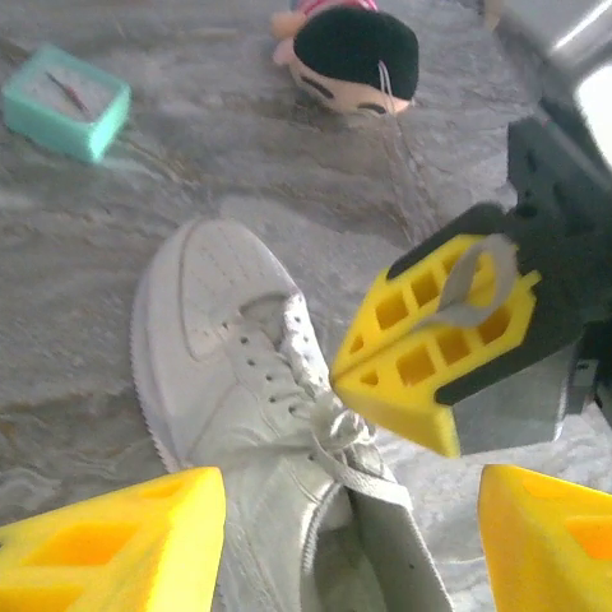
If a robot mixed up left and right and fetched what it thought was the left one of the white sneaker and the teal clock in this image, which would it bring, the white sneaker or the teal clock?

The white sneaker

Which side of the gripper, from the camera's view, would a correct description put the teal clock on, right or left?

Left

Towing the teal clock and the white sneaker away from the lens together, is the white sneaker the trailing one?

Yes

If each object's y is its pixel distance from the top edge of the image, which is nearer zero, the teal clock or the white sneaker?

The teal clock

